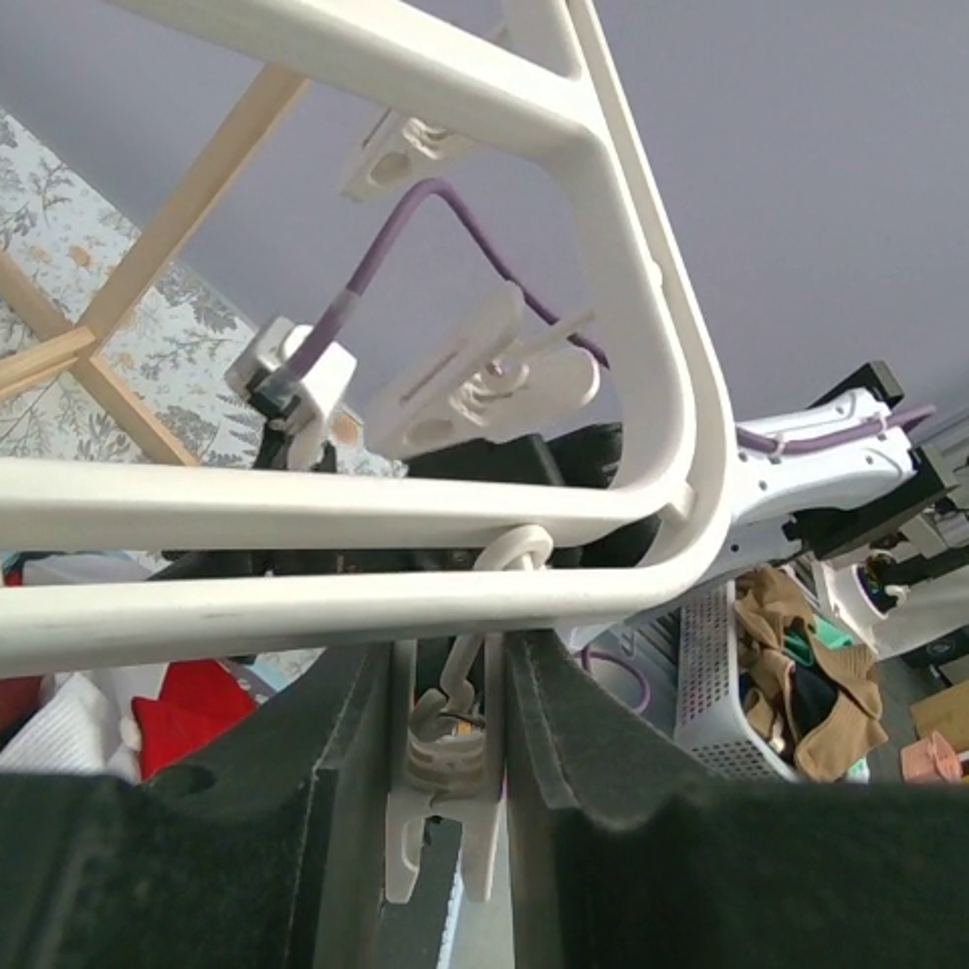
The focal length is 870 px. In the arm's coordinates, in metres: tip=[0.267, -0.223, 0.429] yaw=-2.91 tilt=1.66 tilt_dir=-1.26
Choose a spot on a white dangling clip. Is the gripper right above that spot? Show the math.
White dangling clip: at (451, 778)
Spot straight below the gripper: (450, 602)
Error right in the image ≈ 0.004 m
Error up in the image ≈ -0.030 m
Image right, in the arm's axes = (cos(yaw), sin(yaw)) = (cos(-2.91), sin(-2.91)) = (-0.973, -0.230)
Image up, in the arm's axes = (-sin(yaw), cos(yaw)) = (0.230, -0.973)
Move = error right · image right + error up · image up = 0.004 · (-0.973, -0.230) + (-0.030) · (0.230, -0.973) = (-0.011, 0.028) m
New position = tip + move = (0.267, -0.223) + (-0.011, 0.028) = (0.256, -0.195) m
Length of the move = √((-0.011)² + 0.028²) = 0.030 m
Lined up (within 0.02 m)? 0.030 ≥ 0.02, so no
